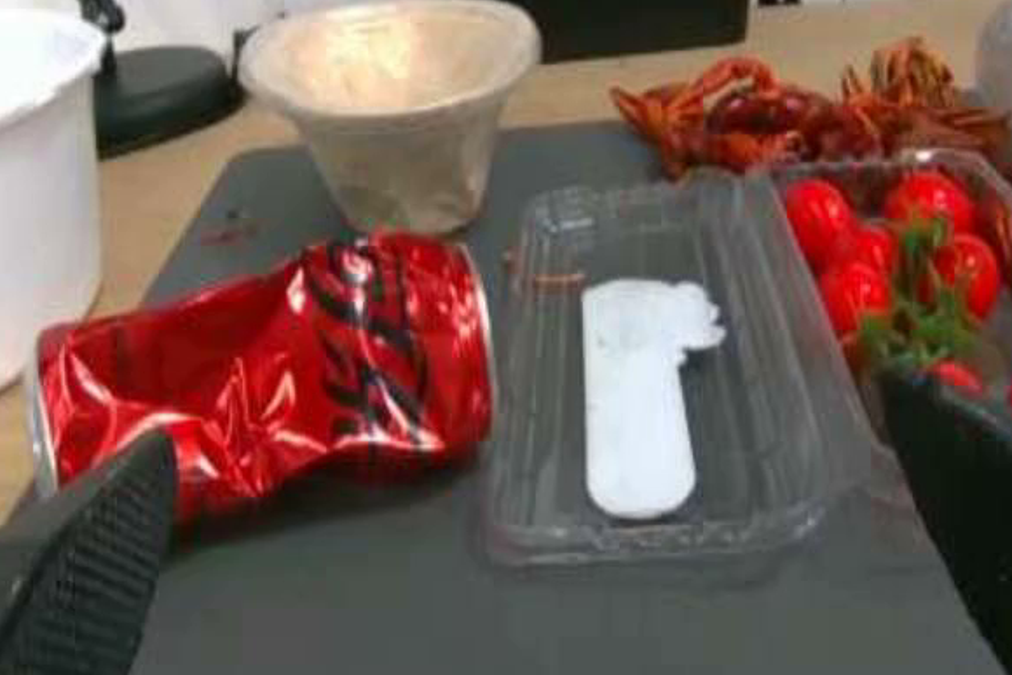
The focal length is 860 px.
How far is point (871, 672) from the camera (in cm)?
21.2
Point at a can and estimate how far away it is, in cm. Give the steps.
Pixel: (269, 368)
Endpoints: (35, 433), (487, 329)
Span in pixels = √((487 - 35)² + (433 - 329)²) = 464 px
Physical span ≈ 13.4 cm
Depth = focal length · physical span / span in pixels = 860 · 13.4 / 464 = 24.8 cm
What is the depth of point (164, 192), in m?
0.52
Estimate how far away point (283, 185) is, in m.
0.51
